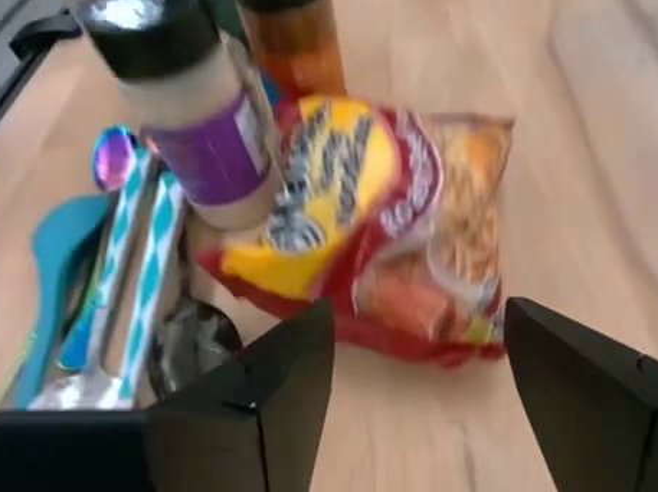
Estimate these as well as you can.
A horizontal scan of the image sees the packet located at <379, 226> before the purple-labelled spice jar located at <192, 107>. At which edge, left or right, does the scan finish?
Left
In the camera view, does sliding the purple-labelled spice jar located at <192, 107> toward the packet located at <379, 226> mean moving it left or right?
Right
